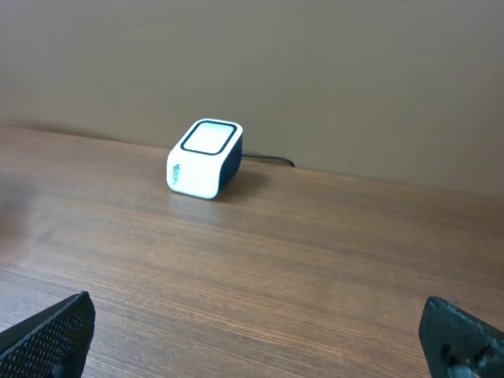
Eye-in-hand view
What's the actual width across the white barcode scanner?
Probably around 4.2 in.

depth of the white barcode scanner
It's 19.8 in away.

